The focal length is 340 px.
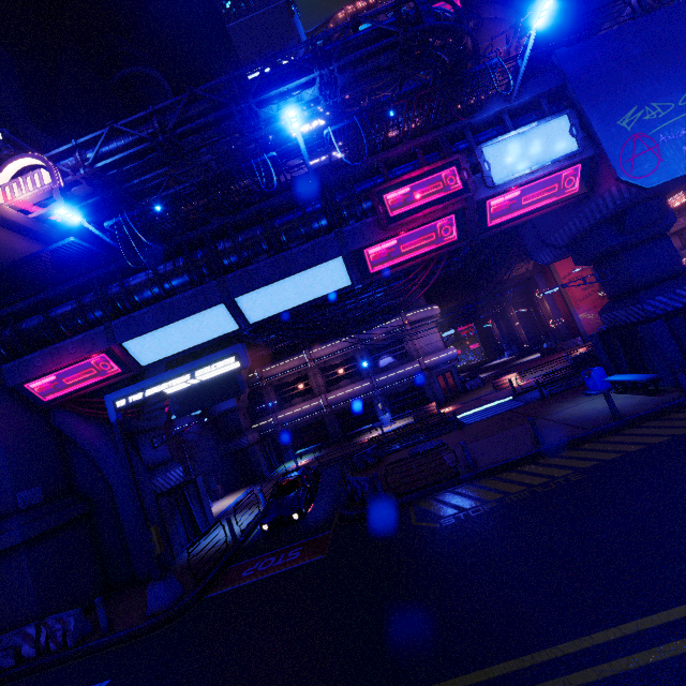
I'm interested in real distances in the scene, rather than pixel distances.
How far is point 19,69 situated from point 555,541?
61.7 m

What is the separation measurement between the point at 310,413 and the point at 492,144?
25971 mm

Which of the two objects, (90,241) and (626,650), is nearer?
(626,650)

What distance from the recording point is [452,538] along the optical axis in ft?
30.1

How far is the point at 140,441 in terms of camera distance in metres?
17.5

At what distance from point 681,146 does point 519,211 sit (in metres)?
5.45

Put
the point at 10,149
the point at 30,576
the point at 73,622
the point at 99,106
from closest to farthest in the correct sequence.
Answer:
the point at 73,622 → the point at 30,576 → the point at 10,149 → the point at 99,106

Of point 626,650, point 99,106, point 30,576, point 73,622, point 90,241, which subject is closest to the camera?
point 626,650

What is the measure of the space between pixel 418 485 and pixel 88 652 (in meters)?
11.7

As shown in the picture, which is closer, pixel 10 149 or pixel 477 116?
pixel 477 116

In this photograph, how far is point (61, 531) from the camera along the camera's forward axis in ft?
44.9

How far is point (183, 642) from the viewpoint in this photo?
29.6 ft

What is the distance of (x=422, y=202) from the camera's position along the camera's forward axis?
12.8 metres

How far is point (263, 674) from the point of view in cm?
684

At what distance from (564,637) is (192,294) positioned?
1413cm

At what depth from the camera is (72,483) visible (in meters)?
15.3

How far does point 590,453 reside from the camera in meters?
11.1

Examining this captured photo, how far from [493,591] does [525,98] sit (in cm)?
1588

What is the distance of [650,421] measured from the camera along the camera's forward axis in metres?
11.8

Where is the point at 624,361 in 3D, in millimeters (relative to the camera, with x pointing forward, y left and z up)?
(15578, -12779, -852)

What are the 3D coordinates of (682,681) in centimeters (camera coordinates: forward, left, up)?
(416, -412, -411)

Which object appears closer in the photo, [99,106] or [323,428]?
[323,428]

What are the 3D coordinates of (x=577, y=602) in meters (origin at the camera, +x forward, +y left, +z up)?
(5.79, -3.95, -4.39)
